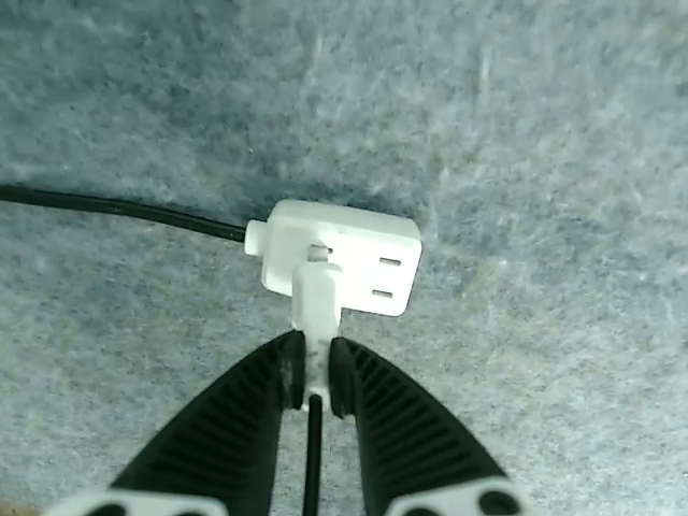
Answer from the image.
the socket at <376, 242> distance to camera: 6.0 inches
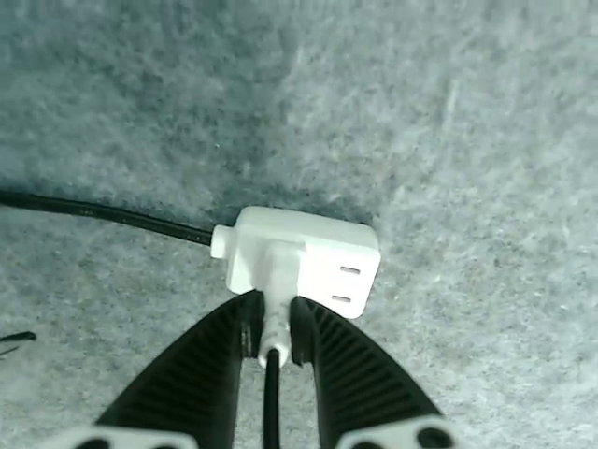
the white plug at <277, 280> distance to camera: 5.2 inches
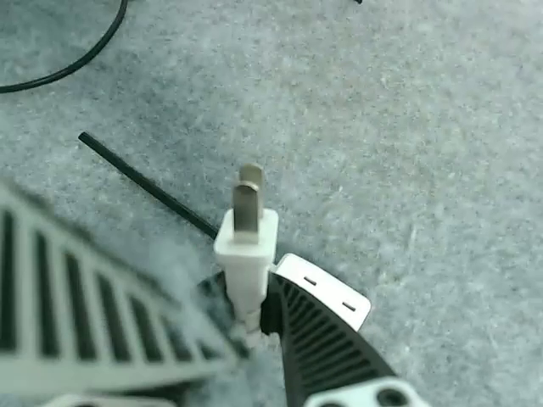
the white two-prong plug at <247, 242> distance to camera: 4.0 inches
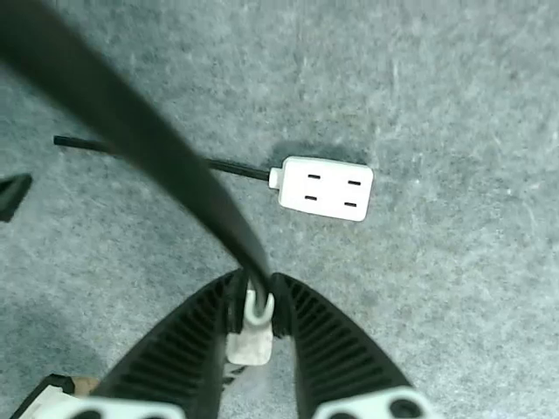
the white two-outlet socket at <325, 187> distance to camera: 8.3 inches
